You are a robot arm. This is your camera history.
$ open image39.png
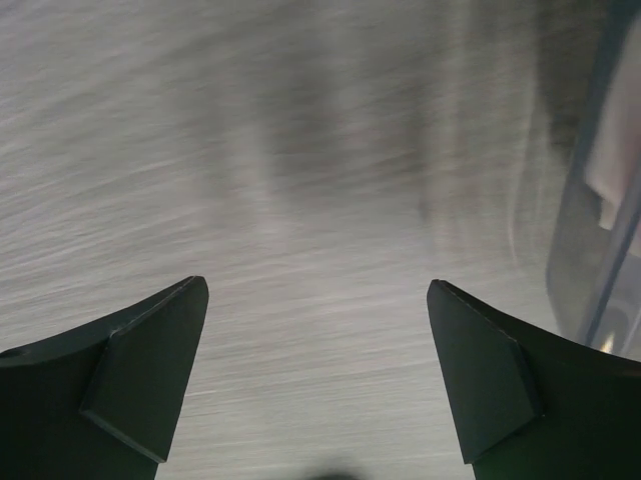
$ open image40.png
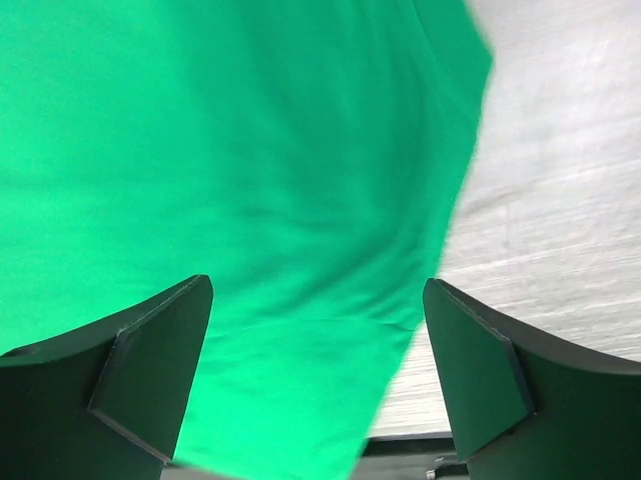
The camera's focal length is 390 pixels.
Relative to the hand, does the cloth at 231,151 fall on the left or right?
left
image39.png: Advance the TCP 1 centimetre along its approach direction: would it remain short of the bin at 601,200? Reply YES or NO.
YES
